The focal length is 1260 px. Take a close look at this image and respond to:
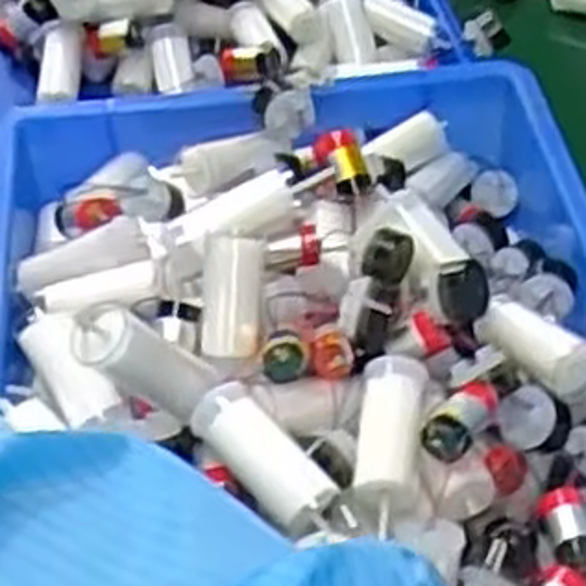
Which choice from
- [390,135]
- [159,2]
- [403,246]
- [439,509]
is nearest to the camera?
[439,509]

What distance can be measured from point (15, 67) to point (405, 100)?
0.799 feet

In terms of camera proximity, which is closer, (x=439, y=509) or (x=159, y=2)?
(x=439, y=509)

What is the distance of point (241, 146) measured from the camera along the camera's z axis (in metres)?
0.517

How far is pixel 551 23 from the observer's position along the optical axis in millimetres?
771

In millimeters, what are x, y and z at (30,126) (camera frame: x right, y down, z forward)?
(-116, -74, 571)

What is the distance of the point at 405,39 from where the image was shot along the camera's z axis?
67.0cm

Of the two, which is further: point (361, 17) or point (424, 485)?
point (361, 17)

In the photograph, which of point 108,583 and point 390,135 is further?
point 390,135

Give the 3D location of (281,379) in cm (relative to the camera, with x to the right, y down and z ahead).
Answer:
(-0.3, 2.9, 42.1)

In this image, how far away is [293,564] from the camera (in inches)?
11.17

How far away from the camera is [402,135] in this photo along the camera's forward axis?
56.1 centimetres

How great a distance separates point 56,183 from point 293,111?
0.122 metres

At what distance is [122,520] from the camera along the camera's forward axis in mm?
317

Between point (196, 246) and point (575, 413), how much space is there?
0.144m

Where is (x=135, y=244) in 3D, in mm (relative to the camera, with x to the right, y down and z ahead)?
(-57, -18, 466)

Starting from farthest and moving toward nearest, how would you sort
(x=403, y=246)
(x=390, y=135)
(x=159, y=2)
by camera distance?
(x=159, y=2) → (x=390, y=135) → (x=403, y=246)

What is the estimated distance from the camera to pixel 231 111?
56.5cm

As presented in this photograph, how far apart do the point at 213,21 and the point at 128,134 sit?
0.129 meters

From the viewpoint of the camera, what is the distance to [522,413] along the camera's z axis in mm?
424

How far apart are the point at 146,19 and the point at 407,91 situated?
15.7 cm

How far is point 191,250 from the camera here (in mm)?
450

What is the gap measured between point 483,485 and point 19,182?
267mm
